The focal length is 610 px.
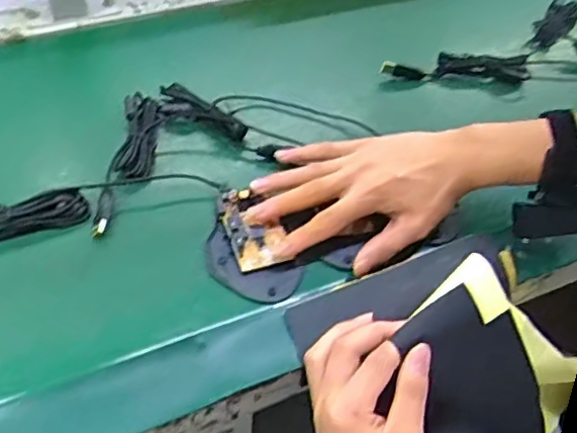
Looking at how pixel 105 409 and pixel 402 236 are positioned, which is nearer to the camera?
pixel 105 409

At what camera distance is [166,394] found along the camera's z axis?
0.418 m

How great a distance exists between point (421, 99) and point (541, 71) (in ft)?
0.461

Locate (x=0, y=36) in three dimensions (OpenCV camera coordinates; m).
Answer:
(-0.299, -0.186, 0.637)

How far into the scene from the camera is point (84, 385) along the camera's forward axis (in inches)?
16.14

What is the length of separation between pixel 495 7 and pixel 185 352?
0.632 metres

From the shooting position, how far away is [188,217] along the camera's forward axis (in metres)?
0.519

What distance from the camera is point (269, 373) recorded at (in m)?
0.436

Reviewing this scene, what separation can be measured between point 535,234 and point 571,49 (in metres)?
0.289

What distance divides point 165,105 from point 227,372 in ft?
0.875

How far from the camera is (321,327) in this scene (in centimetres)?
46.5

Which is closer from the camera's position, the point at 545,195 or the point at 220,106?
the point at 545,195

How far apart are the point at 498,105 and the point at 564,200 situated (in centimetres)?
18.2

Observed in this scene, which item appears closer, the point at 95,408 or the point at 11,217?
the point at 95,408

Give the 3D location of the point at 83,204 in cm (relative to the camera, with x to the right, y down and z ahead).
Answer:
(-16.8, -1.0, 50.4)

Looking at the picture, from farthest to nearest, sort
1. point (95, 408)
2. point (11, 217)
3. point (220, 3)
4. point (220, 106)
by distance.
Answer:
point (220, 3) → point (220, 106) → point (11, 217) → point (95, 408)

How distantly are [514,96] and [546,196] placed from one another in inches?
7.29

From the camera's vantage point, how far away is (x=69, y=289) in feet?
1.599

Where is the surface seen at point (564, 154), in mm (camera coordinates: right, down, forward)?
(207, -47, 461)

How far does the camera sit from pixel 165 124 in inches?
22.37

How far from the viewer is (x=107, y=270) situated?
1.628 ft

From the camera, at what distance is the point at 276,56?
750mm

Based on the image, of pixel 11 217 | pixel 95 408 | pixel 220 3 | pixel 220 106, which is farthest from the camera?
pixel 220 3
